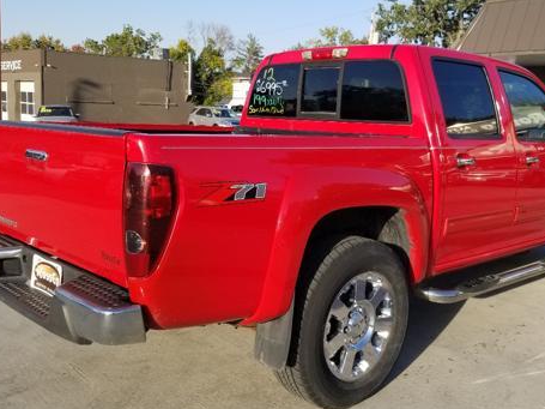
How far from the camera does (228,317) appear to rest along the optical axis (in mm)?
2853

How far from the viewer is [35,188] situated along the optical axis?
3287 millimetres

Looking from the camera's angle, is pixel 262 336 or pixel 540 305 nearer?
pixel 262 336

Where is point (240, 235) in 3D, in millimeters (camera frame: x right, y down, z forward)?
(-140, 136, 2730)

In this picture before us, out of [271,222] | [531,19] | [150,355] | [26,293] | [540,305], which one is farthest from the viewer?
[531,19]

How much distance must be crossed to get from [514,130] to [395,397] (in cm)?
208

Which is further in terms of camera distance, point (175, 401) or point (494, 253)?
point (494, 253)

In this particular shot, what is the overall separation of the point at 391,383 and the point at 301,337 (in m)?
0.93

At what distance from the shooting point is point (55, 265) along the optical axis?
319 cm

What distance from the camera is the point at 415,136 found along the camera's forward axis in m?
3.71

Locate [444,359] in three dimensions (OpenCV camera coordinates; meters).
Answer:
(1.12, 1.00, 3.99)

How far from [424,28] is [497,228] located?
40.8m

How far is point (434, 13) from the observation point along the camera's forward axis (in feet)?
138

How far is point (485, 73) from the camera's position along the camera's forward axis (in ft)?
13.9

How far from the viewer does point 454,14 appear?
42049mm

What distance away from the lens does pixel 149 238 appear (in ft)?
8.39

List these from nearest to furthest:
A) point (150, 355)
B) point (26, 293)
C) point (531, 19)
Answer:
1. point (26, 293)
2. point (150, 355)
3. point (531, 19)

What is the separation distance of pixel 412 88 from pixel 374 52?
433mm

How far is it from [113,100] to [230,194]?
44.0 metres

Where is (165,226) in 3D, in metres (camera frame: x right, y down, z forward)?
(-0.43, 0.09, 2.56)

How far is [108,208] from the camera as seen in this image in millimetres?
2722

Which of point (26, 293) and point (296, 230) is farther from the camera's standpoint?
point (26, 293)

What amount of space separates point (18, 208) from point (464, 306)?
135 inches
